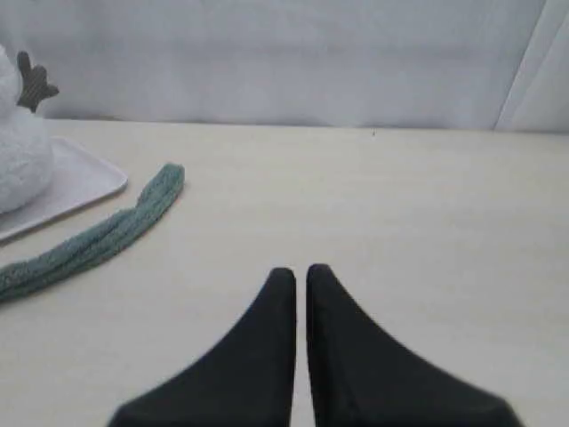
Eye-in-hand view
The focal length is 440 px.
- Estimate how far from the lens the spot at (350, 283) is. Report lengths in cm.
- The depth is 41.4 centimeters.
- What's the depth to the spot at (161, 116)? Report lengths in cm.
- Roughly 71.8 centimeters.
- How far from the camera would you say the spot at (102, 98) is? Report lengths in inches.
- Roughly 27.6 inches from the viewpoint.
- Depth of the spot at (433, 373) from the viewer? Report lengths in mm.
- Depth: 65 millimeters.
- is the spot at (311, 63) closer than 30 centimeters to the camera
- No
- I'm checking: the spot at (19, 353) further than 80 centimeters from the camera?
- No
